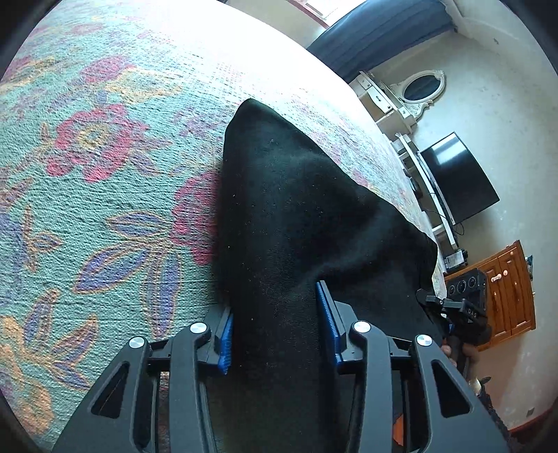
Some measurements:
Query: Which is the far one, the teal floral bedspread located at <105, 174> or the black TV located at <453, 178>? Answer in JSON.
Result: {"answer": "black TV"}
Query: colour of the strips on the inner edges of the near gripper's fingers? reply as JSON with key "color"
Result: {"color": "blue"}
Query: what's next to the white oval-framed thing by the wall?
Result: a black TV
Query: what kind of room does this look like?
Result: It looks like a bedroom.
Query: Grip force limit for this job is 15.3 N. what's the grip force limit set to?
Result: The grip force limit is 15.3 N.
